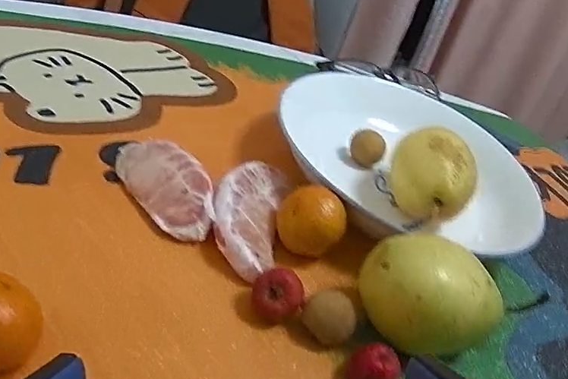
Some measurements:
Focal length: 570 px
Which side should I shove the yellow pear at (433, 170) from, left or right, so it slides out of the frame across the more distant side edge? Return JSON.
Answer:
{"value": "right"}
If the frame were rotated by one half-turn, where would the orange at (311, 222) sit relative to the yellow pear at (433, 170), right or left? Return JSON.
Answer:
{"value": "right"}
